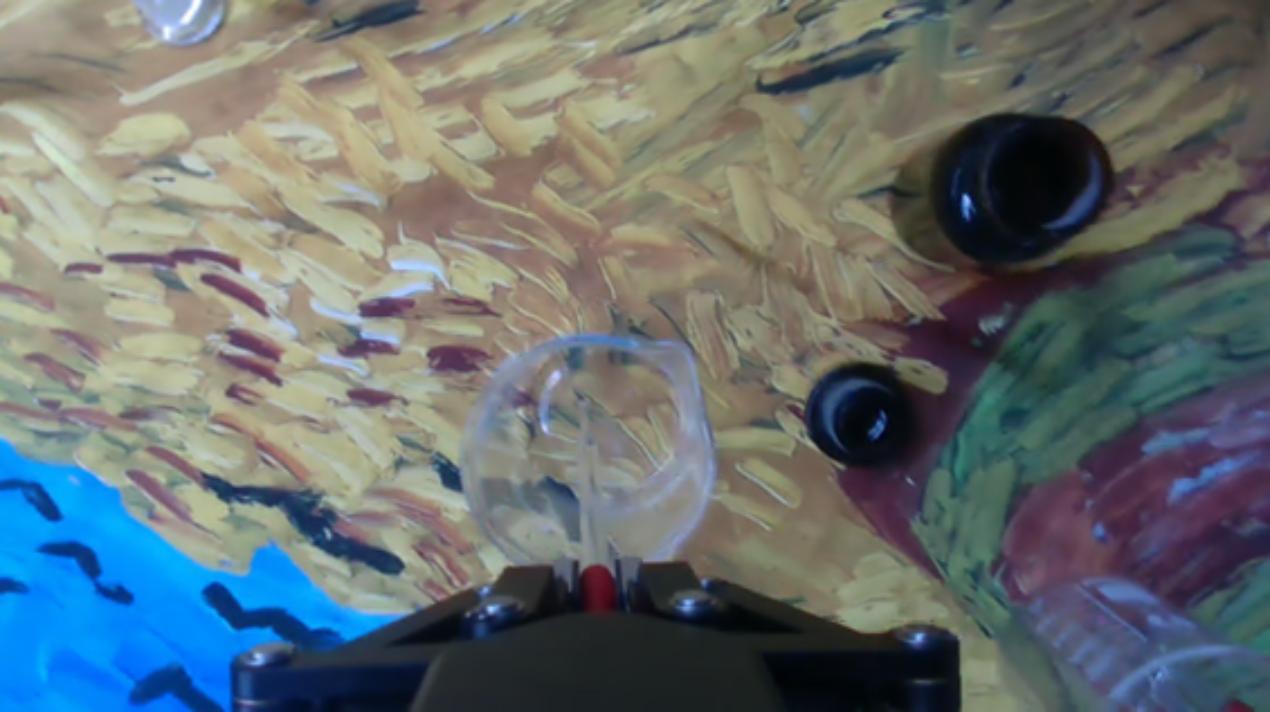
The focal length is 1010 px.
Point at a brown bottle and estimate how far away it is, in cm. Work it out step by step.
Position in the image: (1003, 192)
Edge pixels: (969, 124), (1036, 257)
Size in pixels = √((1036 − 969)² + (257 − 124)²) = 149 px
True size ≈ 5.3 cm
Depth = focal length × true size ÷ size in pixels = 1010 × 5.3 ÷ 149 = 35.9 cm
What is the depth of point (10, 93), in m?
0.453
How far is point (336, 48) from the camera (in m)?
0.447
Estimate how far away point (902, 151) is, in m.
0.438
